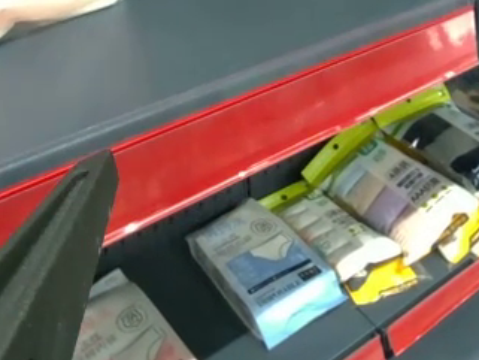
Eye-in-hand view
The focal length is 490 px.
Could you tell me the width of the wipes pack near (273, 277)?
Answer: Probably around 12.7 cm.
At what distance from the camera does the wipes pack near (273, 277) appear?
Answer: I'd say 62.8 cm.
